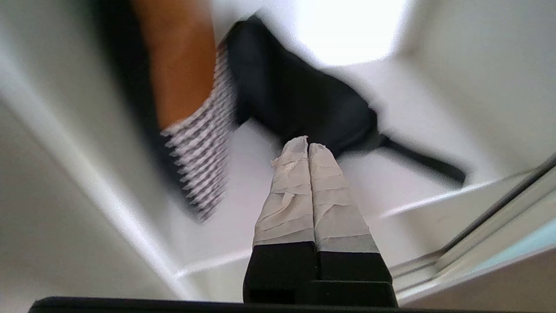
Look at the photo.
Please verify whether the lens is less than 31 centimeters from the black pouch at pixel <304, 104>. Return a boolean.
False
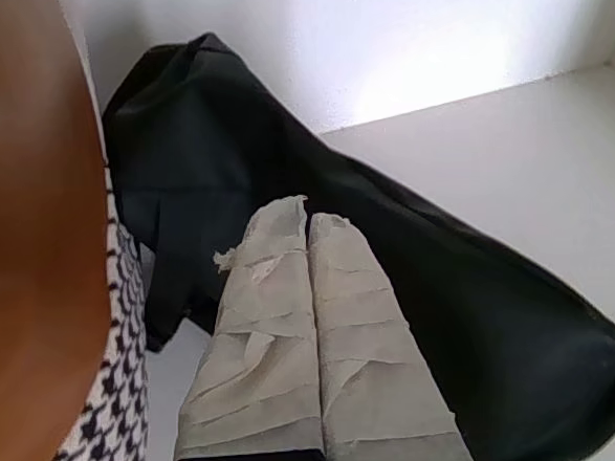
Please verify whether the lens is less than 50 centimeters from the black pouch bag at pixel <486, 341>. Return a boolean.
True
